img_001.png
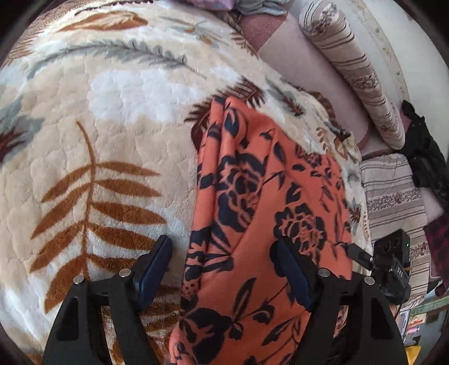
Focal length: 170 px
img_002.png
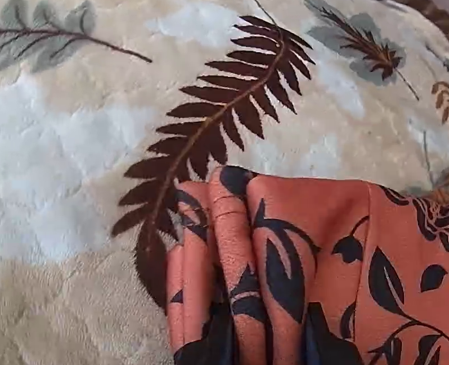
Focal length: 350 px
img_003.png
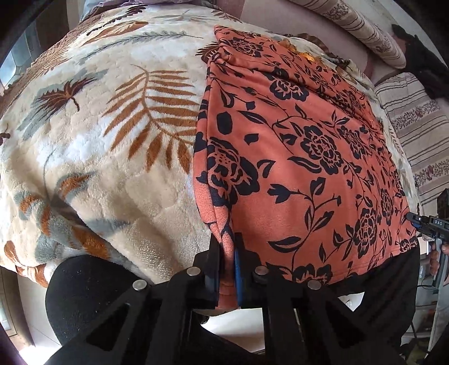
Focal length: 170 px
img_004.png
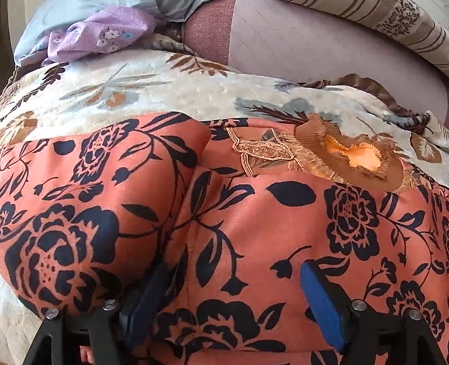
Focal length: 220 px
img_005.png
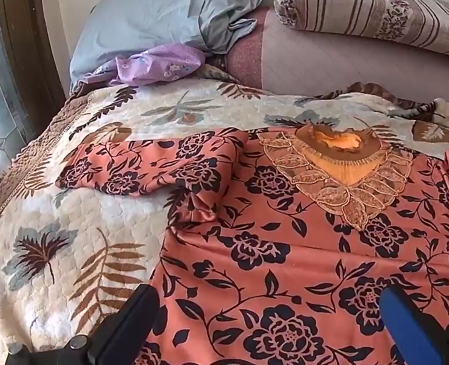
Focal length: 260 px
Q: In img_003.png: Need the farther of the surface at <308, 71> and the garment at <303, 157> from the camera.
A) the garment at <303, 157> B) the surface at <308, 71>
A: B
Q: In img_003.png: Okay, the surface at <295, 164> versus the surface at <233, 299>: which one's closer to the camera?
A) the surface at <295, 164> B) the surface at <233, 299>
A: B
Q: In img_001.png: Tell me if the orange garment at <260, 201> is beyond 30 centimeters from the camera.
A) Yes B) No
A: B
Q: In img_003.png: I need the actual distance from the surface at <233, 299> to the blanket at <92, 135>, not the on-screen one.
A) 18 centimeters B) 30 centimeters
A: A
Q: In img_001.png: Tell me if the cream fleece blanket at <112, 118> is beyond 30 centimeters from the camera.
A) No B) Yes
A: A
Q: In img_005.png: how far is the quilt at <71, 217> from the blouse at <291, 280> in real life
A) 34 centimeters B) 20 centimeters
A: A
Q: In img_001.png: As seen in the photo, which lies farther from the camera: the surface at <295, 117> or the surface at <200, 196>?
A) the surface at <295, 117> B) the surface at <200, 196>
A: A
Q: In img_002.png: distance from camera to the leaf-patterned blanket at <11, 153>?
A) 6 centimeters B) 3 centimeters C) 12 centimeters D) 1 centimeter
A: C
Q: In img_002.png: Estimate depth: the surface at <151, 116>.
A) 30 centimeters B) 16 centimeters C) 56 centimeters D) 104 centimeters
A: B
